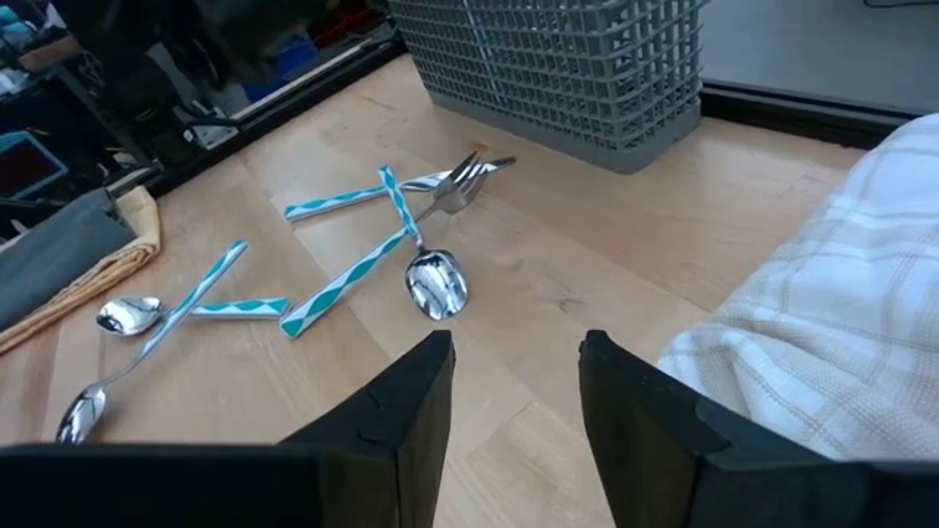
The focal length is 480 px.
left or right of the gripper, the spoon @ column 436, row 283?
Going by the photo, left.
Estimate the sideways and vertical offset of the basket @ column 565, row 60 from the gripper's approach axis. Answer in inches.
Shift 2 in right and 3 in up.
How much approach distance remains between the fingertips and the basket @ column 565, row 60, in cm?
Roughly 25 cm ahead of the tips.
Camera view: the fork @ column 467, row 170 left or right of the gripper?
The answer is left.
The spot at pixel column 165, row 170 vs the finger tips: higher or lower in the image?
In the image, the spot at pixel column 165, row 170 appears higher than the finger tips.
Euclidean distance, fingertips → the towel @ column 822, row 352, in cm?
Approximately 13 cm.
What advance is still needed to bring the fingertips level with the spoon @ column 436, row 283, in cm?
19 cm forward.
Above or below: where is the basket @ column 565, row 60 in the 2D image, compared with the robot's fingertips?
In the 2D image, the basket @ column 565, row 60 is above the robot's fingertips.
